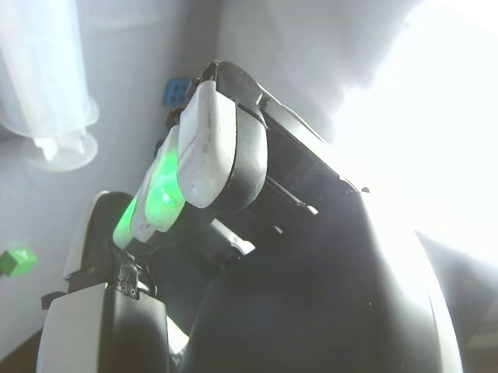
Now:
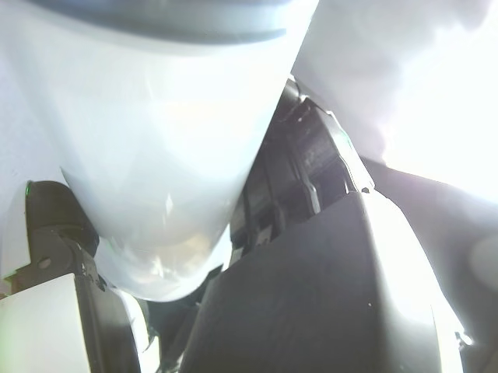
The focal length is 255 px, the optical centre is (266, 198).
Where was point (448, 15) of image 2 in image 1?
[349, 78]
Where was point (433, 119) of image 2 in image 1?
[346, 153]
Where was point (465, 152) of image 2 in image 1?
[371, 181]
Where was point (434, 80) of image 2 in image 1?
[344, 124]
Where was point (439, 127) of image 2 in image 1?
[350, 160]
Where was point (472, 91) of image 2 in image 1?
[371, 134]
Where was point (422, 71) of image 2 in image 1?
[335, 117]
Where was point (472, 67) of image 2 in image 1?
[369, 117]
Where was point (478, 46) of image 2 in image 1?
[371, 101]
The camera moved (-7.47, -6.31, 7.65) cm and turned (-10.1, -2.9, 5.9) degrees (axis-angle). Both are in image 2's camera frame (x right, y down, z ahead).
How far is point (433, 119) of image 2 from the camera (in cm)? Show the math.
In image 1: (346, 153)
Lens distortion: small
Corrected for the turn = (346, 153) rotated by (10.1, 2.9, -5.9) degrees = (357, 94)
Parallax in x = 357 − 433 = -76 px
Pixels from centre = 357 − 266 = 91 px
Depth = (focal length × move right − pixels from centre × move ahead) / parallax = (255 × (-7.47) − 91 × 7.65) / (-76) = (-1904.85 − 696.15) / (-76) = -2601 / (-76) = 34.2 cm
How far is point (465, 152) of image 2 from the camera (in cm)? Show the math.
In image 1: (371, 181)
Lens distortion: small
Corrected for the turn = (371, 181) rotated by (10.1, 2.9, -5.9) degrees = (385, 122)
Parallax in x = 385 − 465 = -80 px
Pixels from centre = 385 − 266 = 119 px
Depth = (focal length × move right − pixels from centre × move ahead) / parallax = (255 × (-7.47) − 119 × 7.65) / (-80) = (-1904.85 − 910.35) / (-80) = -2815.2 / (-80) = 35.2 cm
